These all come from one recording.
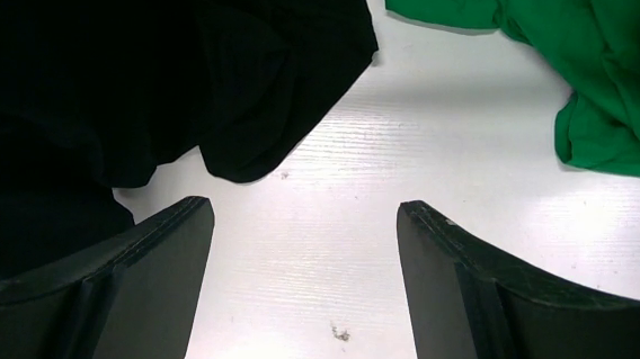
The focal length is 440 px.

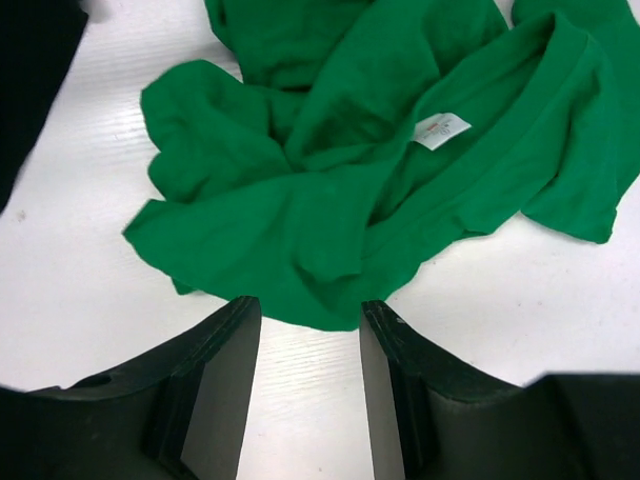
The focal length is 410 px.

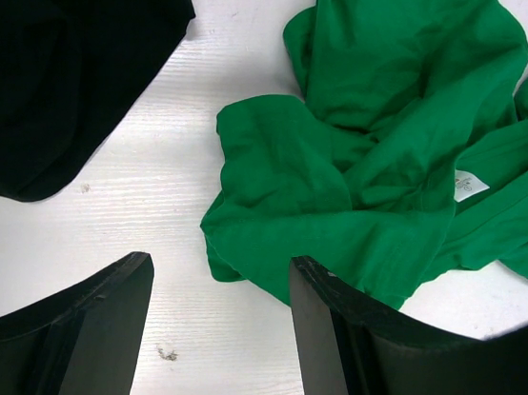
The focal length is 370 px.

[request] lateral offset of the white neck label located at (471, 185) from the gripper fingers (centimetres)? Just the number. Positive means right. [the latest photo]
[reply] 18.7
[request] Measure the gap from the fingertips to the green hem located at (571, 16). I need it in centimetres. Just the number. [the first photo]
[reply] 38.3
